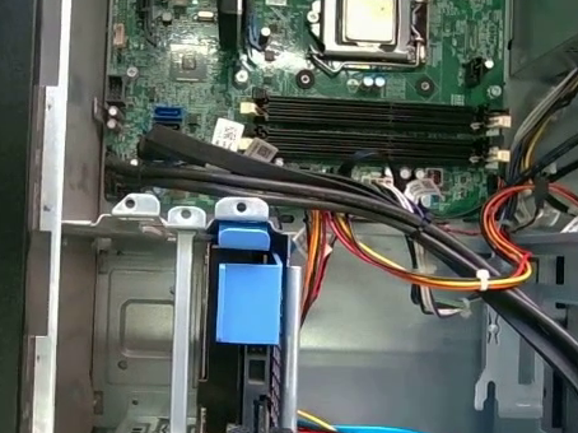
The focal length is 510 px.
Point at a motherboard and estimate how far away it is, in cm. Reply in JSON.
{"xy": [312, 52], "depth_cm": 30.7}
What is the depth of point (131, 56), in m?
0.304
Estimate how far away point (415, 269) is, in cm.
25.8
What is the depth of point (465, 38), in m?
0.311
